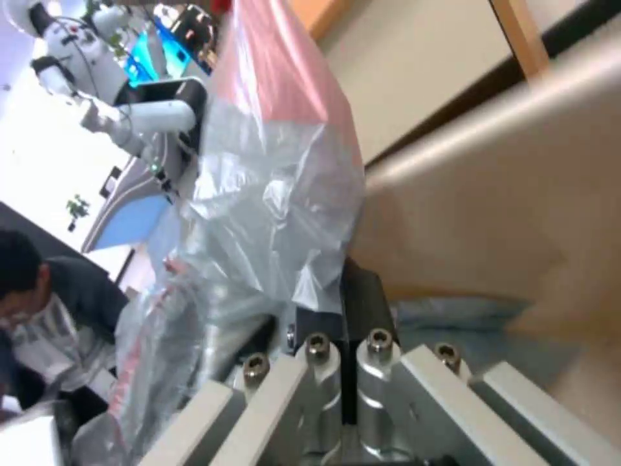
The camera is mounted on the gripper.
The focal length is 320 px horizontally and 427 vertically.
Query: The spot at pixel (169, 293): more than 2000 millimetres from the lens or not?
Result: No
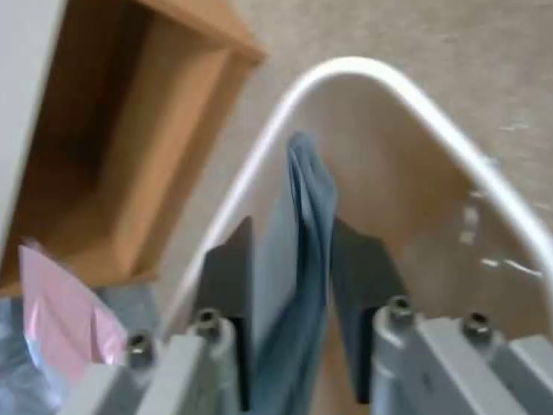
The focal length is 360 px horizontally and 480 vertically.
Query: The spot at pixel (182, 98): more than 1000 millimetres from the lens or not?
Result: No
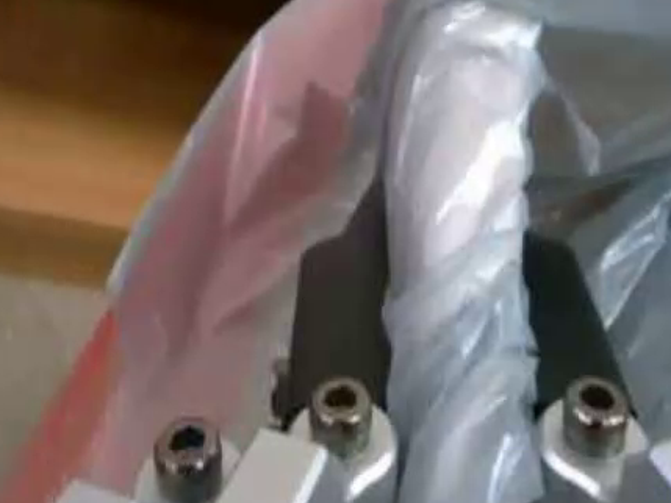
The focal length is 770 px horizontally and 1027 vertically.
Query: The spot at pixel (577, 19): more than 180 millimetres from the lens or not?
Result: No
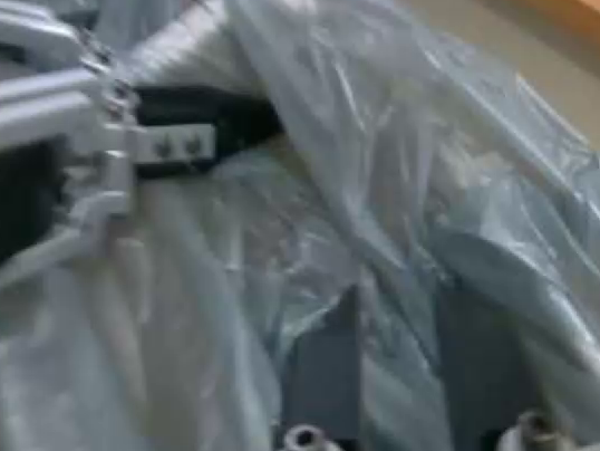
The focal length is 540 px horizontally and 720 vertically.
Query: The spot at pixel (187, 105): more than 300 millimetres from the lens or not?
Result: No
